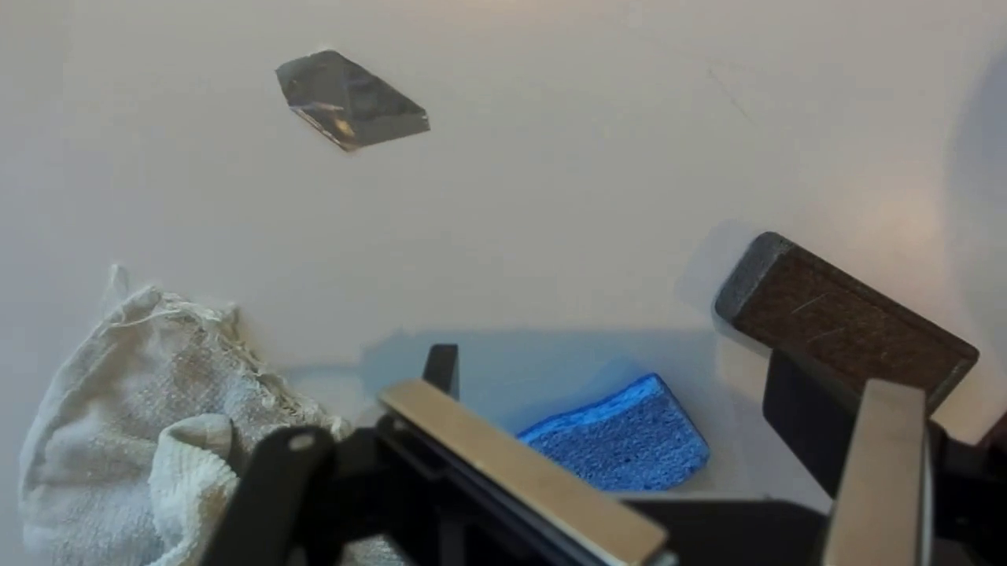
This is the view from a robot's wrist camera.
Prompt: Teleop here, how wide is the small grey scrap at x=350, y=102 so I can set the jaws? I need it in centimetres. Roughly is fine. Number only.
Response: 4

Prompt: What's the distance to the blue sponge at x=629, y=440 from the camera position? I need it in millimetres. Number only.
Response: 324

